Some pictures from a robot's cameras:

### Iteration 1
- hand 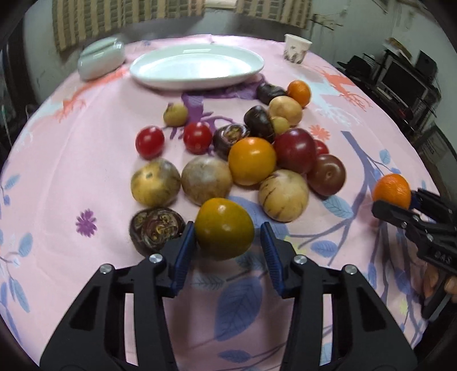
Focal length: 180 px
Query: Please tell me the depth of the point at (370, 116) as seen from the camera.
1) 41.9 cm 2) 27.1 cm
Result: 2
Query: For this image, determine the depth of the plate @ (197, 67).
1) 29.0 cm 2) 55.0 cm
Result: 1

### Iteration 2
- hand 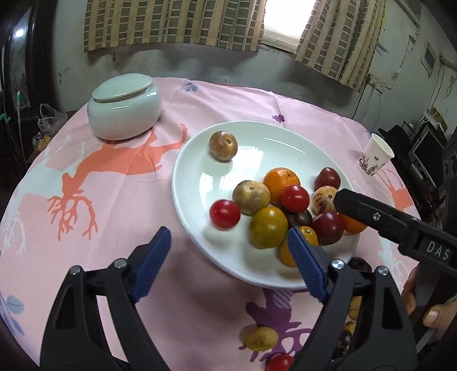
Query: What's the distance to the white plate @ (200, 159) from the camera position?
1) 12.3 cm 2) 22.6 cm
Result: 2
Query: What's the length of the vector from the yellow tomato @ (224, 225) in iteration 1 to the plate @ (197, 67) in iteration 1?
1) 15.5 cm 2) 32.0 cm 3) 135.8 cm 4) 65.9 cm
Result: 2
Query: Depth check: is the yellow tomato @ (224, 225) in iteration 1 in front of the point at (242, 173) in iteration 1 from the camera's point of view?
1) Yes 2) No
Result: 1
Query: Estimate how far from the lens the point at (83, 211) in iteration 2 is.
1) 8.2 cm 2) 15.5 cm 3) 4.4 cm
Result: 2
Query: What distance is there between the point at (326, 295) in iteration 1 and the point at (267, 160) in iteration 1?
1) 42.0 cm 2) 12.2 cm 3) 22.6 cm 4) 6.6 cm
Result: 2
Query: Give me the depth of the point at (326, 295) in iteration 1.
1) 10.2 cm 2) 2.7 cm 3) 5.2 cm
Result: 1
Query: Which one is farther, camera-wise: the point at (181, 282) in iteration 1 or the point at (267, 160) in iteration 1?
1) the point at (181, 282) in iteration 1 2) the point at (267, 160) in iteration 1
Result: 2
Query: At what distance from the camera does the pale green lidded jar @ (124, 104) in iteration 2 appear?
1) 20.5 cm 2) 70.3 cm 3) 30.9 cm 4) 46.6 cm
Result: 1
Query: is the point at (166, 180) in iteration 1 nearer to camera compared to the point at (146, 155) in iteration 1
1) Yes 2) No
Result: 1
